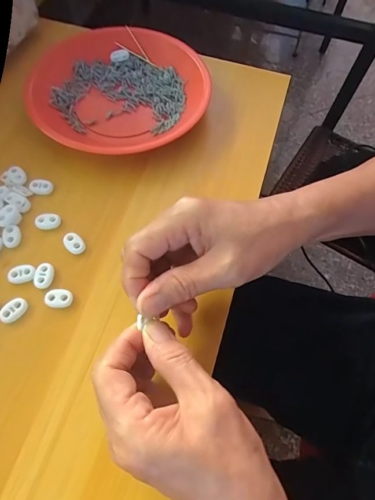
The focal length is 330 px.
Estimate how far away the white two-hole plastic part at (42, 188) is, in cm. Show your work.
Edge pixels: (28, 186), (53, 186)
Physical size ≈ 2.5 cm
Size in pixels = 53 - 28 = 25 px
Distance = focal length × physical size / size in pixels = 330 × 2.5 / 25 = 33.0 cm
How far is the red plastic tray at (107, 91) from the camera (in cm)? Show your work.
Edge pixels: (26, 91), (211, 89)
Physical size ≈ 21.2 cm
Size in pixels = √((211 - 26)² + (91 - 89)²) = 185 px
Distance = focal length × physical size / size in pixels = 330 × 21.2 / 185 = 37.8 cm
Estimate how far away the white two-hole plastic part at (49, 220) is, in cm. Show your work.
Edge pixels: (34, 221), (61, 221)
Physical size ≈ 2.5 cm
Size in pixels = 61 - 34 = 27 px
Distance = focal length × physical size / size in pixels = 330 × 2.5 / 27 = 30.6 cm
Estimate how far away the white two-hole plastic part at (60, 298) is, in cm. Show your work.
Edge pixels: (44, 298), (73, 298)
Physical size ≈ 2.5 cm
Size in pixels = 73 - 44 = 29 px
Distance = focal length × physical size / size in pixels = 330 × 2.5 / 29 = 28.4 cm
